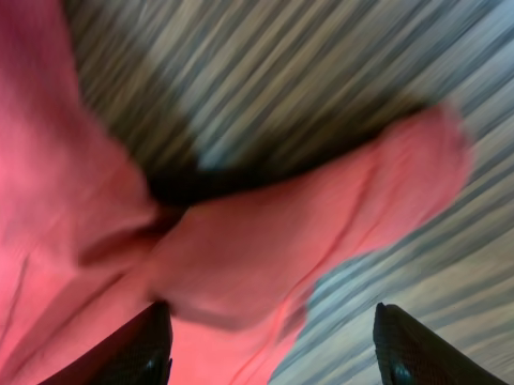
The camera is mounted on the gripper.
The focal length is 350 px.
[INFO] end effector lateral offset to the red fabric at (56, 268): left 6.4 cm
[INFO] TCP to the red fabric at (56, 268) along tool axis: 0.9 cm
